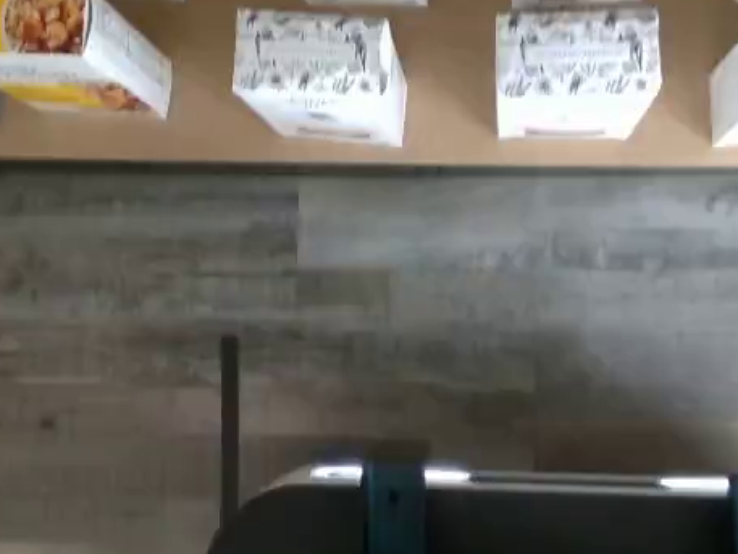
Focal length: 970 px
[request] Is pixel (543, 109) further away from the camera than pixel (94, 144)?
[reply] no
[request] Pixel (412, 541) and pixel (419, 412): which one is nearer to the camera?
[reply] pixel (412, 541)
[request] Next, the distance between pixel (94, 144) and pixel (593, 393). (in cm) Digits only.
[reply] 55.8
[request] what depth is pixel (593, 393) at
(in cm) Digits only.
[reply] 96.7
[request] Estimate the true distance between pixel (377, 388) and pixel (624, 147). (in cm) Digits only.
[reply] 34.1
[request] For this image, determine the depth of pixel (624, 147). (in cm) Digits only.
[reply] 91.3
